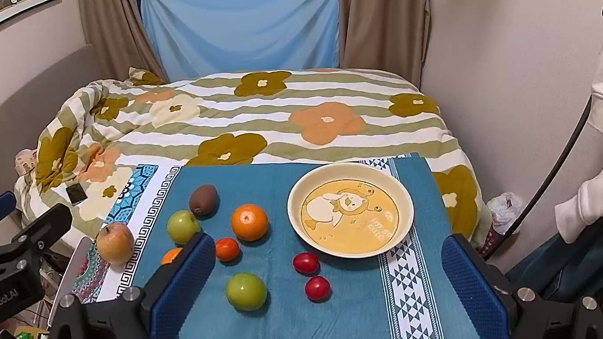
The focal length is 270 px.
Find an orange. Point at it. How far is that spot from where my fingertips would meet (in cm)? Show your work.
Where the fingertips would meet: pixel (329, 234), depth ≈ 12.9 cm
Orange: pixel (249, 220), depth ≈ 37.9 cm
Forward = object depth - fingertip depth = 37.9 - 12.9 = 25.0 cm
Right of the fingertips ≈ -11.5 cm
Down from the fingertips ≈ 5.3 cm
Total distance = sqrt(forward^2 + right^2 + down^2) = sqrt(25.0^2 + (-11.5)^2 + 5.3^2) = 28.0 cm
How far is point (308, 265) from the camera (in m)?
0.34
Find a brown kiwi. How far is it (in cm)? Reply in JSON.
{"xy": [203, 200], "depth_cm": 41.7}
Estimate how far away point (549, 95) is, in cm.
58.6
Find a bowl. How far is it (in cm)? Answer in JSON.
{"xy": [351, 211], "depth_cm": 44.3}
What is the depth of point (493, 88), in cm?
86.8
